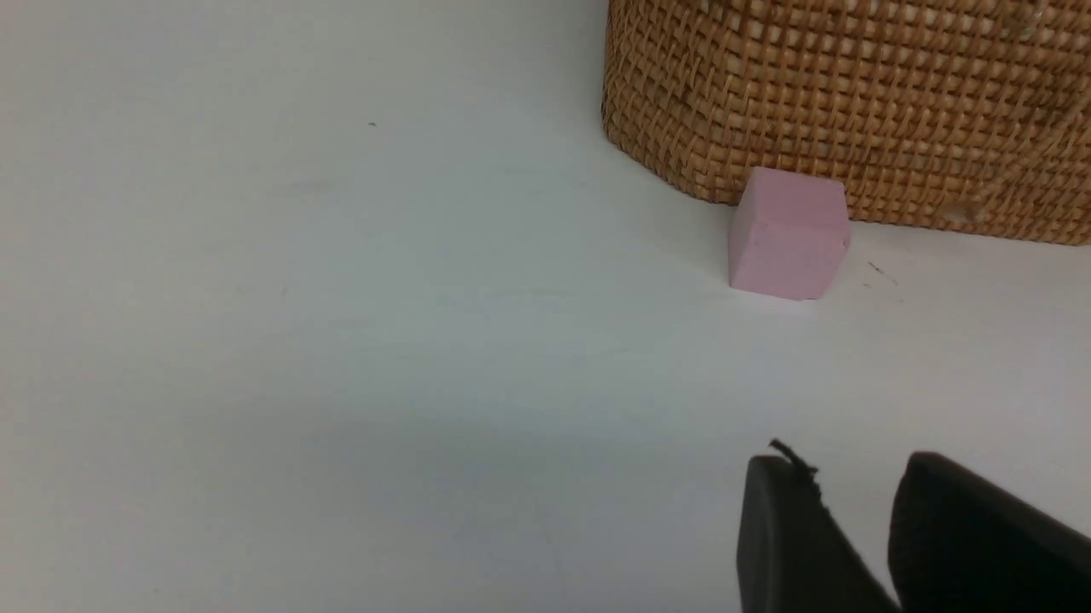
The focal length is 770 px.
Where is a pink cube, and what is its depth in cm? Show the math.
Location: (789, 234)
Edges: (778, 296), (800, 174)
Size in the image = √((800 − 778)² + (296 − 174)²) = 124 px
Real size ≈ 4.8 cm
Distance from the camera = focal length × real size ÷ size in the image = 770 × 4.8 ÷ 124 = 29.8 cm
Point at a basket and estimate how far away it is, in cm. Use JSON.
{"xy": [852, 84], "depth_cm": 28.9}
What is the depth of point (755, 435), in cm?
26.3
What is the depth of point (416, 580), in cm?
21.6
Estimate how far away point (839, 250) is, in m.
0.285
